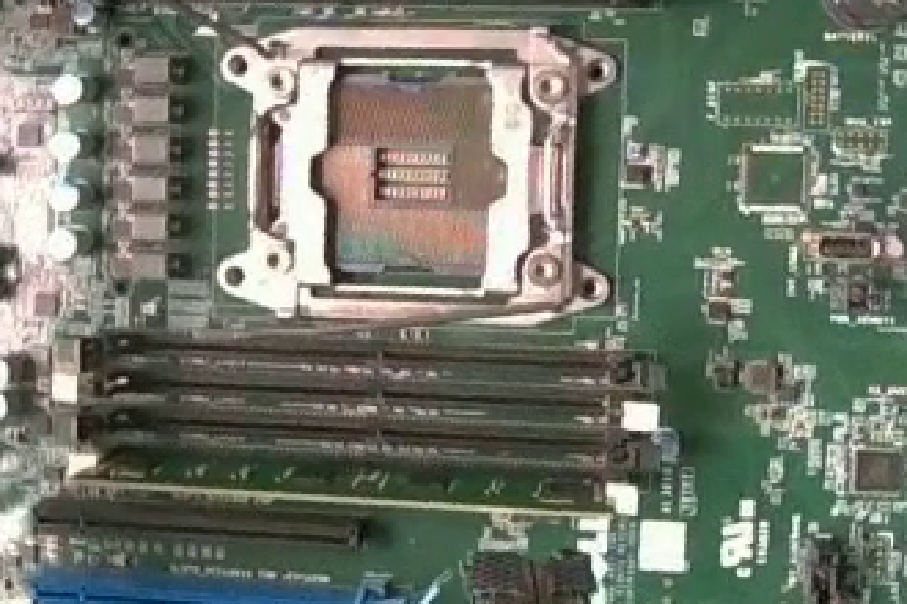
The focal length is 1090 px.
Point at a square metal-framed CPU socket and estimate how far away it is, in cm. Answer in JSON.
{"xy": [413, 149], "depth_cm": 28.1}
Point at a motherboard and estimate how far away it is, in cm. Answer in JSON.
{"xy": [366, 237], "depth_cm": 28.3}
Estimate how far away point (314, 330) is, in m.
0.29
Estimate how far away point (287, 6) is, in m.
0.29
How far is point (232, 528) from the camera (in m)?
0.29
